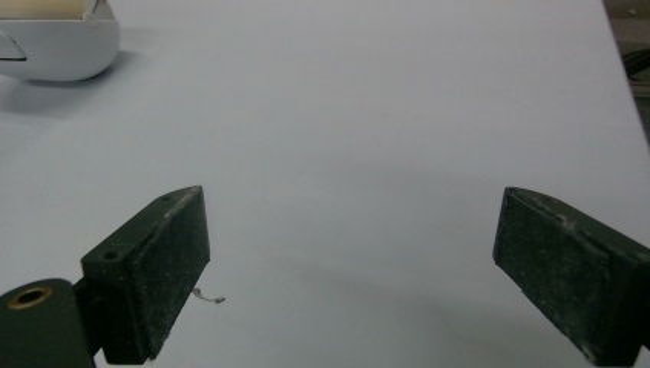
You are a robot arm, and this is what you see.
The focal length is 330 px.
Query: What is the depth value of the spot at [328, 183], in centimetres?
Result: Approx. 16.7 centimetres
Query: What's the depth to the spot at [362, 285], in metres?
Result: Approx. 0.131 metres
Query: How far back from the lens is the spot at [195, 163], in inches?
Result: Approx. 7.7 inches
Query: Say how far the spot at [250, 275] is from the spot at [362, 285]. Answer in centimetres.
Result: Approx. 4.8 centimetres
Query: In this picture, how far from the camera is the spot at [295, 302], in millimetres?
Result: Approx. 132 millimetres
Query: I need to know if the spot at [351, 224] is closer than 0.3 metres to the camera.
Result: Yes
